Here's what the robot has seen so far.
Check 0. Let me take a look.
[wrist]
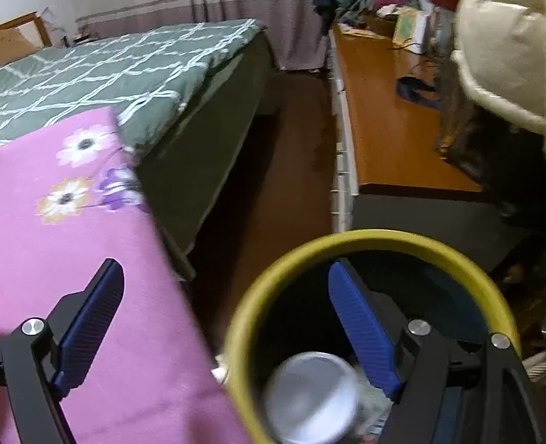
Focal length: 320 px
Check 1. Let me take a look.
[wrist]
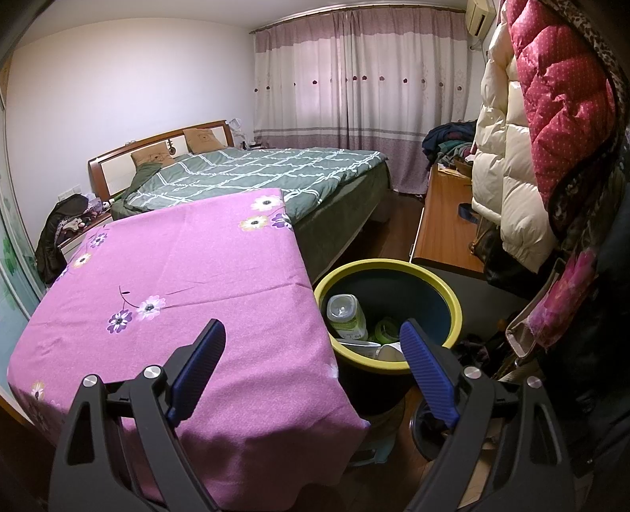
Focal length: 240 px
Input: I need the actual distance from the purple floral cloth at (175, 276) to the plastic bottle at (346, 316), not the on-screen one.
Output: ~0.28 m
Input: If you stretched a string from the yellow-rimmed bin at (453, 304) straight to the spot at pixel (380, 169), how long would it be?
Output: ~1.84 m
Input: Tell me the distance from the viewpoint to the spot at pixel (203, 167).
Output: ~2.10 m
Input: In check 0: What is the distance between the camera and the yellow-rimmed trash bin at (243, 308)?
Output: ~0.23 m
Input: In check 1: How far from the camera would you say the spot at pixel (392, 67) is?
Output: ~2.10 m
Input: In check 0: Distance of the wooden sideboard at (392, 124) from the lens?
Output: ~0.68 m
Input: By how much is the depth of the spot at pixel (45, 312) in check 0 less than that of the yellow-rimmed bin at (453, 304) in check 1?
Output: 0.16 m
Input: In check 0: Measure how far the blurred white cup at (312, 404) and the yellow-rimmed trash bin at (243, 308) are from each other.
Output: ~0.11 m
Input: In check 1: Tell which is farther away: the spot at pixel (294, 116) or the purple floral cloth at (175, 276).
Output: the spot at pixel (294, 116)
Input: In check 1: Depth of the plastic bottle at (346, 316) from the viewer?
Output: ~0.37 m
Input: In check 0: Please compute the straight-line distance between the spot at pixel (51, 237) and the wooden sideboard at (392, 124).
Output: ~0.70 m
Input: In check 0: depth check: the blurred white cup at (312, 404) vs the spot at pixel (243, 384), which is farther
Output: the blurred white cup at (312, 404)
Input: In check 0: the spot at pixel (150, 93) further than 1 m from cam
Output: no
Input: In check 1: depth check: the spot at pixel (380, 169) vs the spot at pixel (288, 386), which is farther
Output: the spot at pixel (380, 169)
